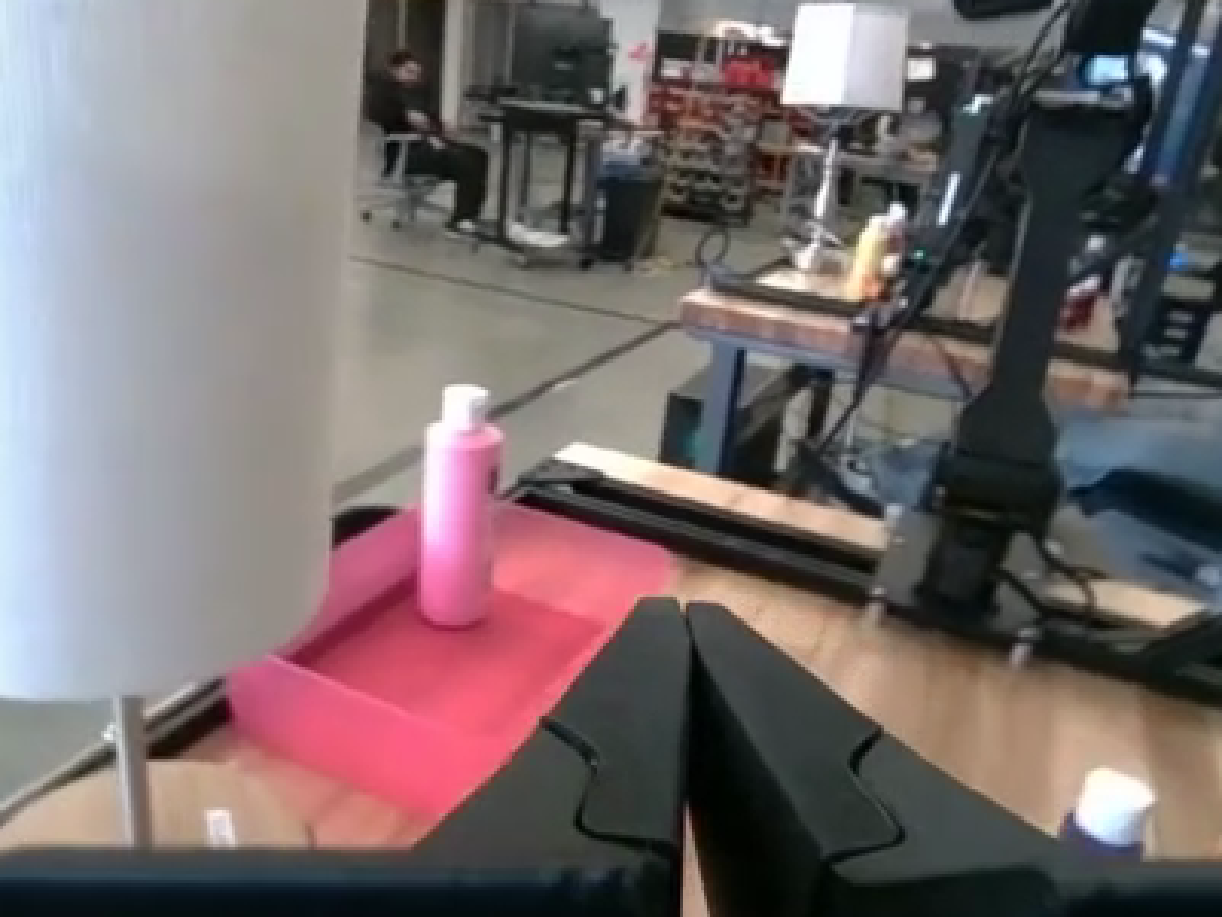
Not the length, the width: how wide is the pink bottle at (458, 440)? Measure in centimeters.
About 4.9 cm
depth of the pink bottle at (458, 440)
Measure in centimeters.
About 64.1 cm
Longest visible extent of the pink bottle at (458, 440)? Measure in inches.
About 6.6 in
